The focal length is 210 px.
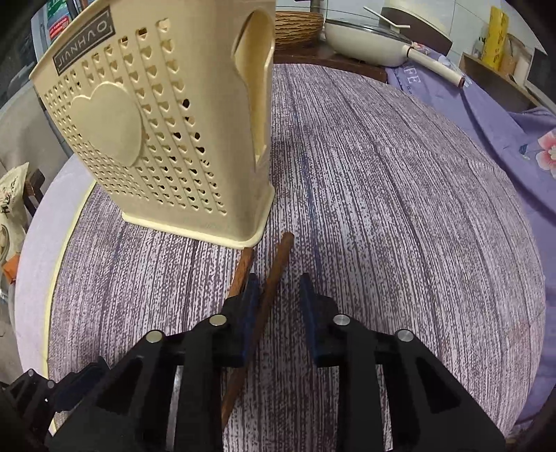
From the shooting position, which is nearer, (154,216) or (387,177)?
(154,216)

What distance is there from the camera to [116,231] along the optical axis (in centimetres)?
15.1

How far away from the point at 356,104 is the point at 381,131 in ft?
0.253

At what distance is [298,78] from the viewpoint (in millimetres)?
326

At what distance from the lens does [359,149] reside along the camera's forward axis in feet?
0.662

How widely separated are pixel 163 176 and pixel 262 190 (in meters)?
0.063

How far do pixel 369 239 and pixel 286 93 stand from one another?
0.850 feet

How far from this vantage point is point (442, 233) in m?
0.146

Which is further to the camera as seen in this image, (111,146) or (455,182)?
(455,182)

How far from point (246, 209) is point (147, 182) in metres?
0.060

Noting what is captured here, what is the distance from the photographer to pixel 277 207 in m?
0.162

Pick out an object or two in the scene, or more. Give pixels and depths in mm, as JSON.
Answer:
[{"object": "perforated cream holder", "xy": [166, 138], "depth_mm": 72}]

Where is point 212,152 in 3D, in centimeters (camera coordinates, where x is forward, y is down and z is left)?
(7.6, -2.8, 2.5)

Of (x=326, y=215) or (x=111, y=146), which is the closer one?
(x=111, y=146)

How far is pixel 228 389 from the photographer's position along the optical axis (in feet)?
0.296

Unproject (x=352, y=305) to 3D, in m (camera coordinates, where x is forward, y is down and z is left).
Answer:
(0.120, 0.051, -0.046)

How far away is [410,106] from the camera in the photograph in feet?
0.947

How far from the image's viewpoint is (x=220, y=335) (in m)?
0.072
